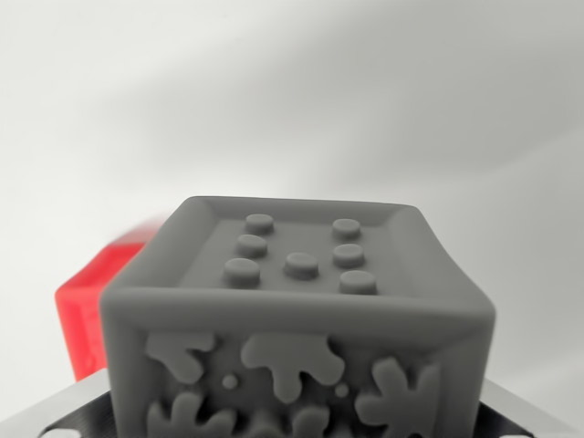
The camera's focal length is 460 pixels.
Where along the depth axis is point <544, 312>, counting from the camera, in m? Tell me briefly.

Roughly 0.243 metres.

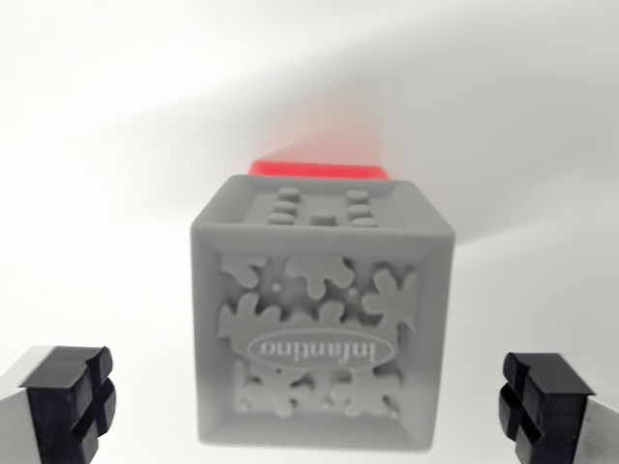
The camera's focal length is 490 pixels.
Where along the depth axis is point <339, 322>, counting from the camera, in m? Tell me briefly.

Roughly 0.109 metres.

